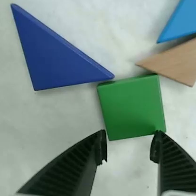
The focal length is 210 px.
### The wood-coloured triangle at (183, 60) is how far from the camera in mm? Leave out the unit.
113

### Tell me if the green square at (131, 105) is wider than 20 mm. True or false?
True.

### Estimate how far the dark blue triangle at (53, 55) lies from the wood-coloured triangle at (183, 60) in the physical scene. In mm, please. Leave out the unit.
70

